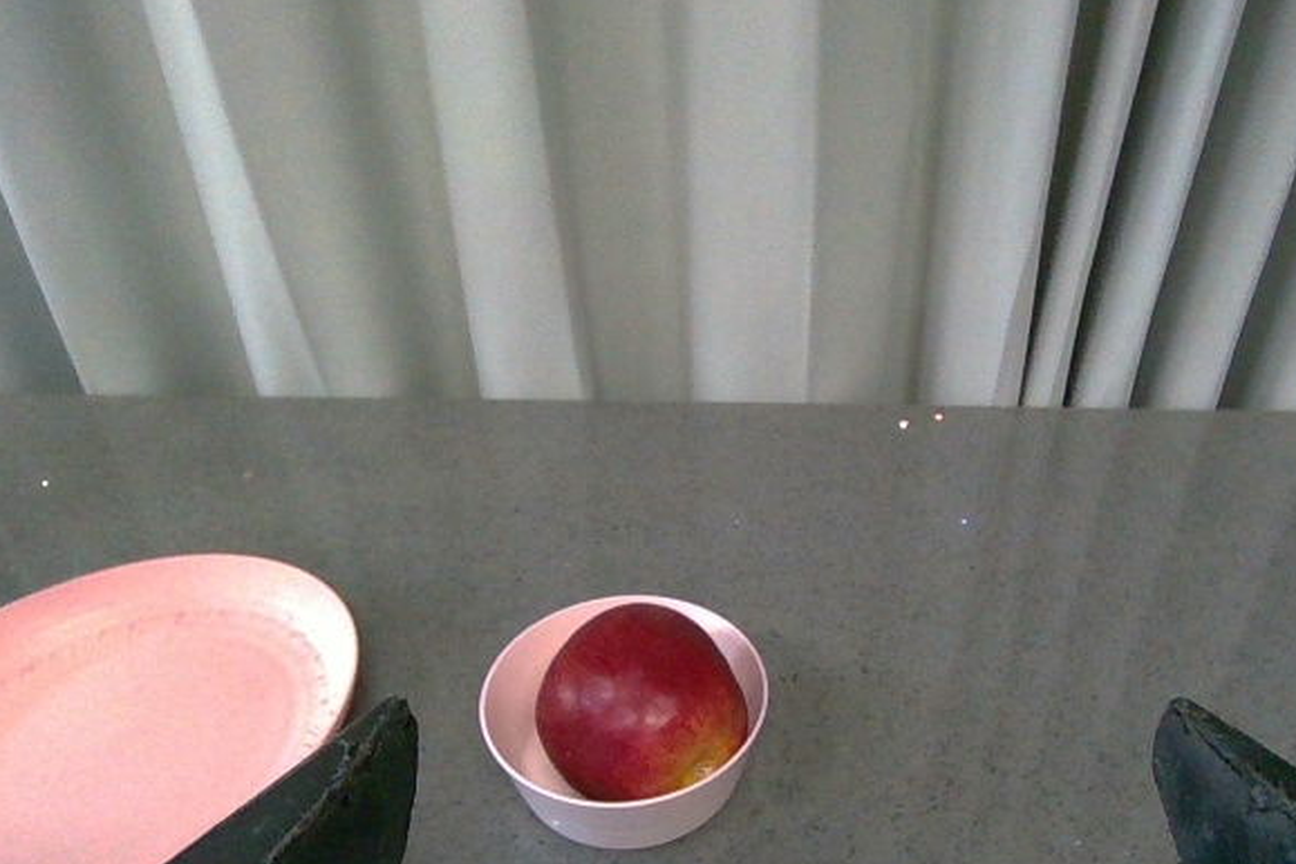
### How wide should I open the fingers to get around the apple at [639, 712] (m)?
0.081

### Pick the farther one: the plate at [166, 686] or the apple at [639, 712].
plate

